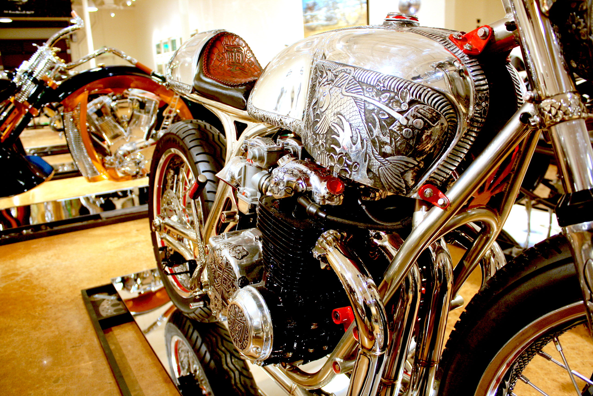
What's the z-distance of the rear tire at x=177, y=205 from the camera (meters)?
2.22

Tell me the distance from the viewpoint to the black engine cylinder at x=298, y=287. I need it in meters.
1.44

Using depth, how far is the engine at x=277, y=259 from the black engine cylinder at x=298, y=287 (meters)?
0.08

If I drew a straight line from the point at x=330, y=295 to the rear tire at x=177, y=205, how long would it be (meters)?
0.94

